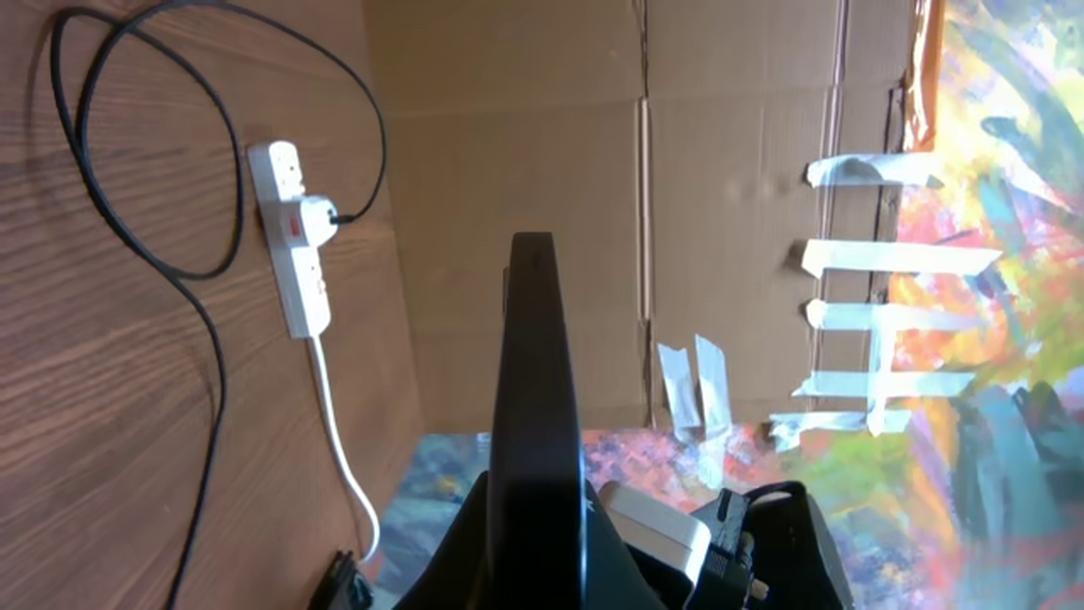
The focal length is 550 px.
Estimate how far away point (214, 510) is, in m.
0.46
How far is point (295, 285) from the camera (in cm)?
58.0
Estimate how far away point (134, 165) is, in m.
0.40
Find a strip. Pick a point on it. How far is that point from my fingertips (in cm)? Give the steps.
Where the fingertips would meet: at (538, 501), depth ≈ 9.5 cm
Strip: at (898, 256), depth ≈ 95.4 cm
Ahead = object depth - fingertip depth = 95.4 - 9.5 = 85.9 cm
Right of the fingertips ≈ 62.1 cm
Down from the fingertips ≈ -12.0 cm
Total distance = √(ahead² + right² + down²) = √(85.9² + 62.1² + (-12.0)²) = 106.7 cm
